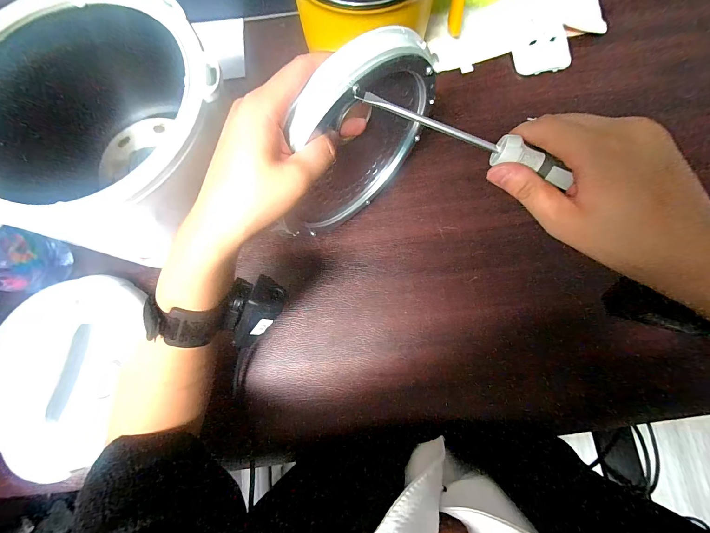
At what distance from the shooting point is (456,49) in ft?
1.414

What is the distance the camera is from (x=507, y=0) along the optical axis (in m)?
0.444

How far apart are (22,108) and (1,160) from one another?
0.180 ft

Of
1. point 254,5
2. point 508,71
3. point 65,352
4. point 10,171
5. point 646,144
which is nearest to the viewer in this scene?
point 646,144

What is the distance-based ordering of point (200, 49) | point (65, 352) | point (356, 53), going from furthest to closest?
point (65, 352) > point (200, 49) > point (356, 53)

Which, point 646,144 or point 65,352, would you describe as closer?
point 646,144

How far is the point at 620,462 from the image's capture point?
1.382 ft

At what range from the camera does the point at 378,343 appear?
1.166 feet

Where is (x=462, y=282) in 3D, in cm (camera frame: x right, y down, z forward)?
(13.0, 1.9, 36.6)

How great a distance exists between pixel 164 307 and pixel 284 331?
0.536 feet

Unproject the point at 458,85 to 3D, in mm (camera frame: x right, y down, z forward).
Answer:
(147, -256, 430)

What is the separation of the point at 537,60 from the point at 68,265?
0.683 m

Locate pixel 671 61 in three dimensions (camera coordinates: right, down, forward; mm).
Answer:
(456, -296, 437)

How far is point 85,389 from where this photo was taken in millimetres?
353

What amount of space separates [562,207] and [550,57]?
38.2cm

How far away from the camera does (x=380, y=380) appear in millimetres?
345

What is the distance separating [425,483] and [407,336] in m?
0.189

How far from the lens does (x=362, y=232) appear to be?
384 millimetres

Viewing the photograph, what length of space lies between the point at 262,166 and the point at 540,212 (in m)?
0.177

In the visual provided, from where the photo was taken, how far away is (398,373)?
34.7 centimetres

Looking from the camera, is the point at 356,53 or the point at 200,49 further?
the point at 200,49

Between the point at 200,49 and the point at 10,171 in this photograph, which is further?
the point at 10,171

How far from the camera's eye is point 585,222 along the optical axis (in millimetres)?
180
